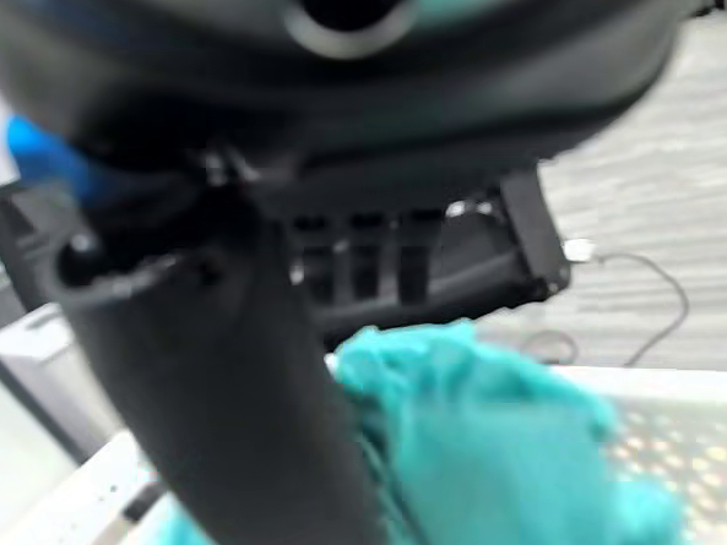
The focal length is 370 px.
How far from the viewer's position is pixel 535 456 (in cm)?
13.9

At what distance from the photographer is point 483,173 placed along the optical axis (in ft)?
0.21

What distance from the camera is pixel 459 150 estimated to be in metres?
0.06

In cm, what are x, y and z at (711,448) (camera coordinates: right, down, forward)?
(13.0, 6.6, 13.6)

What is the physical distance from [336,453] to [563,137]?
0.08 m

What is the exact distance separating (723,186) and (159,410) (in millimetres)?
1563

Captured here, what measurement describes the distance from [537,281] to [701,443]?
43.6 cm

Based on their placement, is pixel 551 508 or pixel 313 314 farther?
pixel 551 508

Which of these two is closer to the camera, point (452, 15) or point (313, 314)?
point (452, 15)

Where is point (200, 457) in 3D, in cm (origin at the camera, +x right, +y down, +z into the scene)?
(-2.9, 3.3, 6.6)

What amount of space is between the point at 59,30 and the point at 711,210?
1448 millimetres

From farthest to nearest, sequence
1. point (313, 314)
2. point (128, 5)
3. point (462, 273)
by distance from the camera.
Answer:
point (462, 273) > point (313, 314) > point (128, 5)

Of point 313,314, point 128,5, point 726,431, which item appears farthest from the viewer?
point 726,431

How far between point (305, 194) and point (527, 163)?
39mm

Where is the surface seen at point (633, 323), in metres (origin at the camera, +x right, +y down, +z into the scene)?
(0.623, 0.119, 0.856)

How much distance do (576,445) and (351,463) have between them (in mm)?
101

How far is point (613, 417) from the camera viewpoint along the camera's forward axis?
149 mm

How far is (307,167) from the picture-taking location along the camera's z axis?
0.06m

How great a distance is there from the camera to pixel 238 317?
0.06 m

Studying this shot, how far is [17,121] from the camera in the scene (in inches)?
2.13

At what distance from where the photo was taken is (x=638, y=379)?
5.67 inches

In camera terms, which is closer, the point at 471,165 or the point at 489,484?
the point at 471,165

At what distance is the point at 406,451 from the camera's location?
15.1 centimetres
